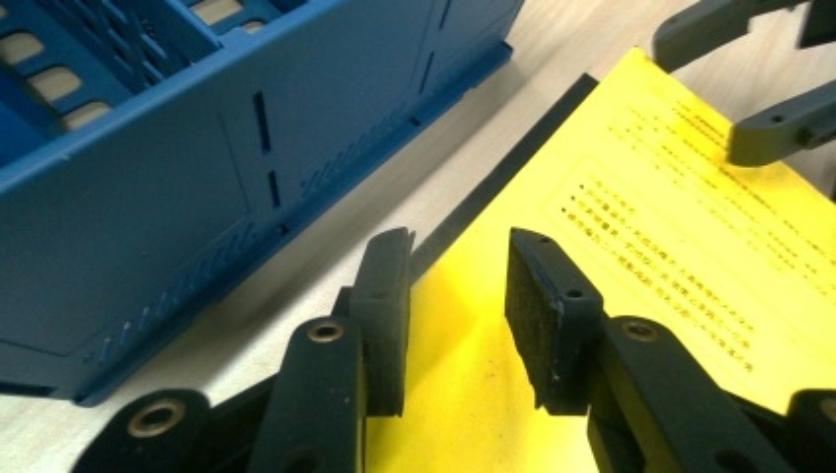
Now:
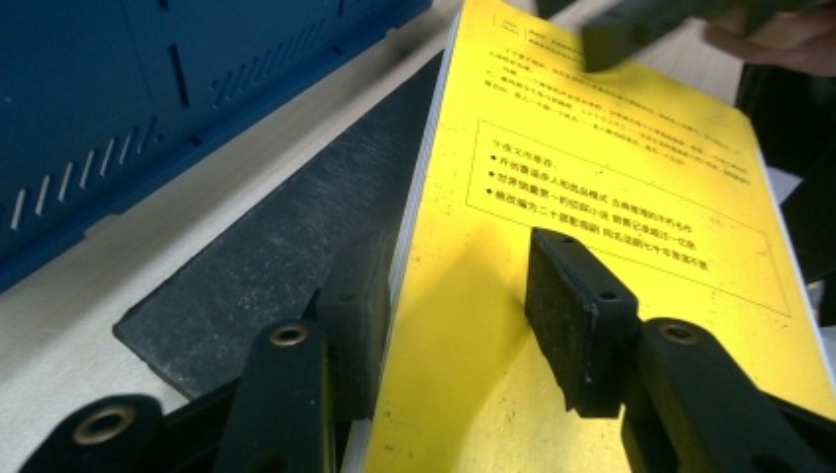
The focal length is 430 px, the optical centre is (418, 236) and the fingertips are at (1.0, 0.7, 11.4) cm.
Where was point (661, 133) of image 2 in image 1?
[774, 236]
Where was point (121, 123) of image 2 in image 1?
[224, 237]
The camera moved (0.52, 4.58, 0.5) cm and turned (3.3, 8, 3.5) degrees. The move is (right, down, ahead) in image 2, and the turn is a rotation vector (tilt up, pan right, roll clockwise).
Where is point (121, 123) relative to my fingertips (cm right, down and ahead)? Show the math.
In image 1: (224, 237)
Lens distortion: small
With the camera's turn undone = (224, 237) rotated by (-3.3, -8, -3.5) degrees = (147, 278)
Disparity in y = 278 - 123 = 155 px
Pixels from centre = 278 - 236 = 42 px
Depth = (focal length * move down - pixels from centre * move ahead) / disparity = (430 * 4.58 - 42 * 0.5) / 155 = (1969.4 - 21) / 155 = 1948.4 / 155 = 12.6 cm
Right of the camera = (x - centre x) * depth / focal length = (121 - 418) * 12.6 / 430 = -8.7 cm
Down from the camera = (y - centre y) * depth / focal length = (123 - 236) * 12.6 / 430 = -3.3 cm
Offset = (right, down, depth) - fingertips = (-8.7, -3.3, 12.6) - (1.0, 0.7, 11.4) = (-9.7, -4.0, 1.2) cm
Is that point where the fingertips would close? no
